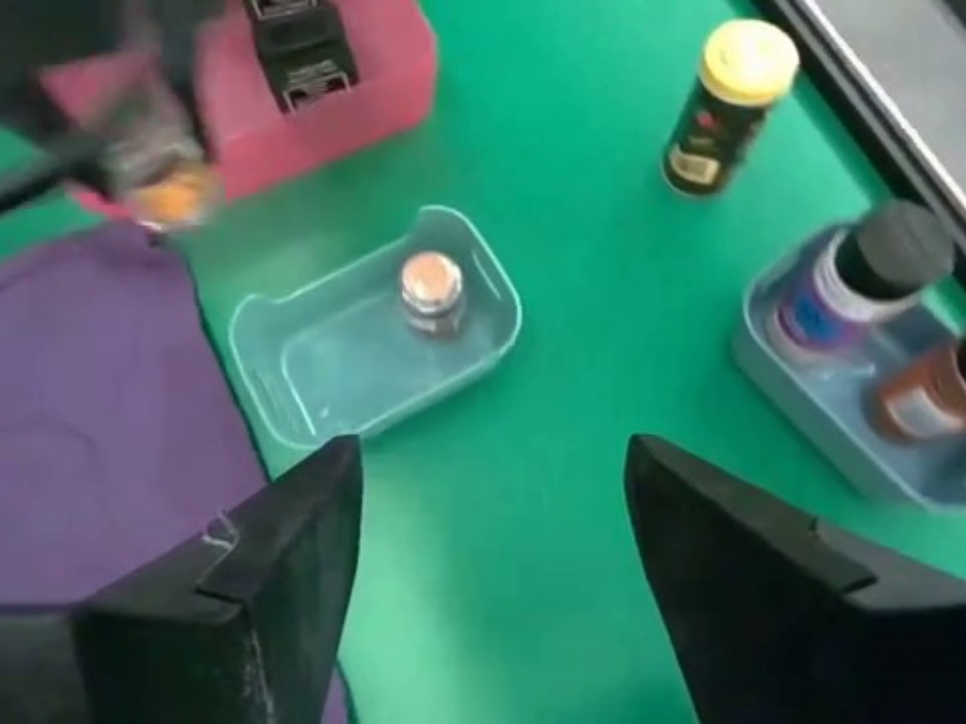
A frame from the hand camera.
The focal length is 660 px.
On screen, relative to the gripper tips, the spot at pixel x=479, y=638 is lower.
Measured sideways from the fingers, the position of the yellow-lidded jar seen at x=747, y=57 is 15 cm right.
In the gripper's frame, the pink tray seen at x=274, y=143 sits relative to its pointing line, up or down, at 4 cm up.
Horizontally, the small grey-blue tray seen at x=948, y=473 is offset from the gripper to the right.
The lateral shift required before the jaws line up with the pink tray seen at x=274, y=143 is 13 cm left.
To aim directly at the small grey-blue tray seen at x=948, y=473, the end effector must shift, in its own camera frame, down.
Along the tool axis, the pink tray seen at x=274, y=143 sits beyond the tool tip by 36 cm.
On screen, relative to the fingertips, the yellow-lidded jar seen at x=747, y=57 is higher.
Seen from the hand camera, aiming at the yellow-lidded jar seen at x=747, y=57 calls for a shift up.
